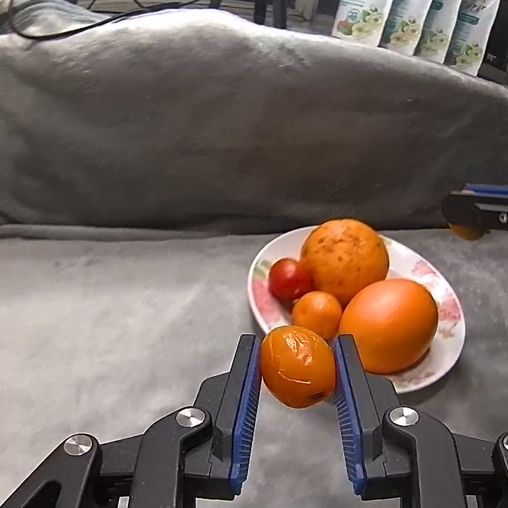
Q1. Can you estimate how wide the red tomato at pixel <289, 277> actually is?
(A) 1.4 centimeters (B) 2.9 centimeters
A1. (B)

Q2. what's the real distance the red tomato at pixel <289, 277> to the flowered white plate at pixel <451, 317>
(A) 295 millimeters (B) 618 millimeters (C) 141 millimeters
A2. (C)

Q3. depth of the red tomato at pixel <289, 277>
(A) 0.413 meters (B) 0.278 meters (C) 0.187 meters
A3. (B)

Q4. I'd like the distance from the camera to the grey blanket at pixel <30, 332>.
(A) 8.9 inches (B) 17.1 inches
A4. (A)

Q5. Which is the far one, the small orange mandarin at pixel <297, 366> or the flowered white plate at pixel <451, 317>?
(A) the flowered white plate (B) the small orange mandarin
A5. (A)

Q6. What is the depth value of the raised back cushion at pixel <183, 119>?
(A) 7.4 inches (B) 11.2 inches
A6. (B)

